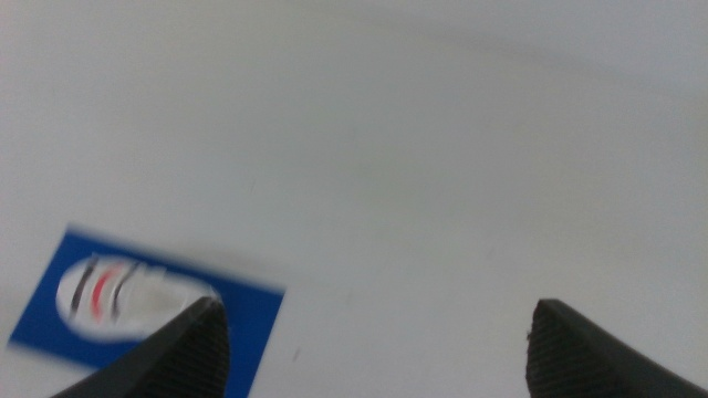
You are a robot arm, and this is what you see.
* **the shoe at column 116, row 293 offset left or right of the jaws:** Left 8 inches
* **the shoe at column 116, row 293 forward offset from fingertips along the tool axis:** 10 inches
